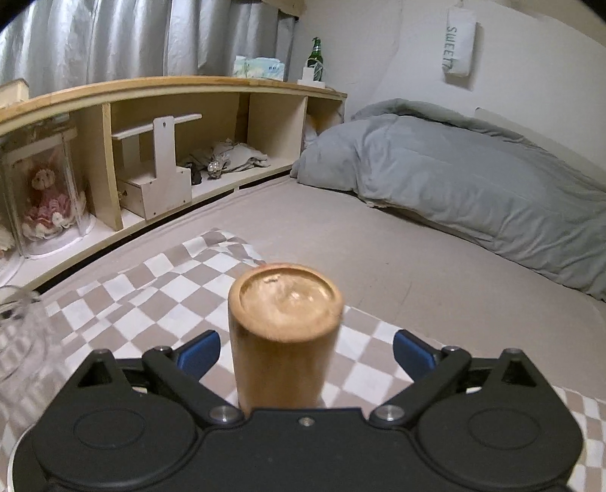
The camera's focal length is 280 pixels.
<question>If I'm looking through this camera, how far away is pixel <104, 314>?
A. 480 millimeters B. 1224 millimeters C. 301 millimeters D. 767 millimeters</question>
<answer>C</answer>
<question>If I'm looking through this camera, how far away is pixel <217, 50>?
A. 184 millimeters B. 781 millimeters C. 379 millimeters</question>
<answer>B</answer>
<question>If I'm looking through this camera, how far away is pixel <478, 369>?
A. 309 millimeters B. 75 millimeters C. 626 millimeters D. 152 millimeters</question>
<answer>B</answer>
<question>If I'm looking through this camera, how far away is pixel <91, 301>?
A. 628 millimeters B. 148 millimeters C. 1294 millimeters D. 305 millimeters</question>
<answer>D</answer>
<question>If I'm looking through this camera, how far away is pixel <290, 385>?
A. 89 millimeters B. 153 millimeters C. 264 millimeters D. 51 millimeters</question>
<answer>B</answer>
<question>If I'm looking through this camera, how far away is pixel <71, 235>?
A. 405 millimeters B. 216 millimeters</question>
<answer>A</answer>
